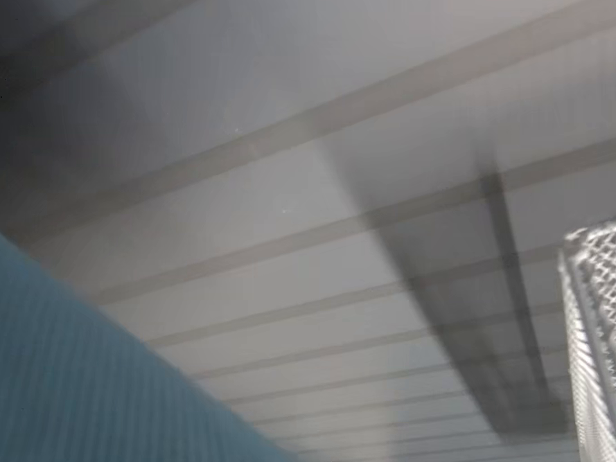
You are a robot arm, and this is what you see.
Operator: What is the depth value of point 540,183? Give it in cm. Tell me briefly.
Robot: The camera sees point 540,183 at a depth of 19.4 cm.
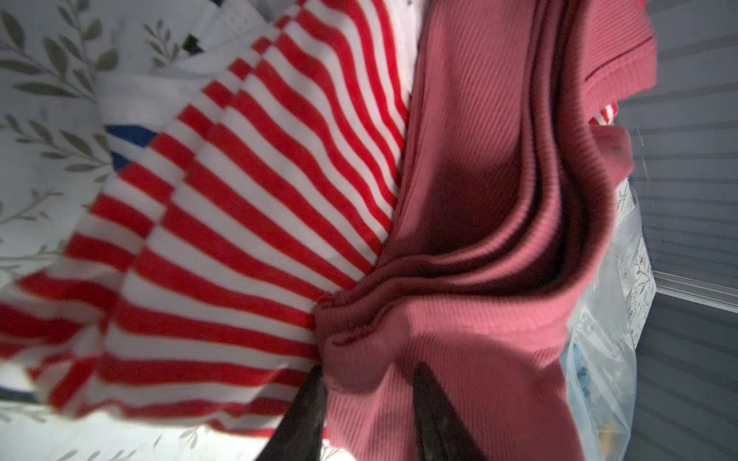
Operator: What is the depth value of point 97,159? Give it in cm. Tell me briefly.
Robot: The camera sees point 97,159 at a depth of 8.3 cm.
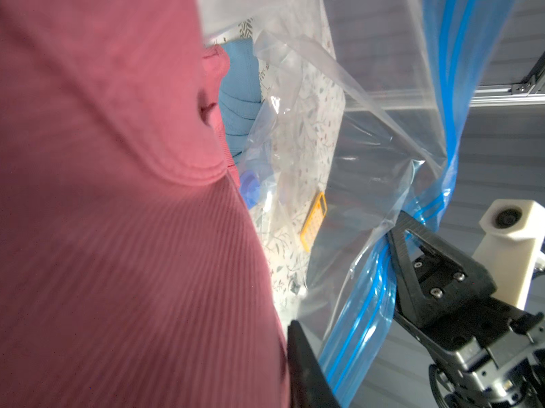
Operator: What is the depth value of point 448,334? Give it in cm. Tell me briefly.
Robot: The camera sees point 448,334 at a depth of 15.4 cm.
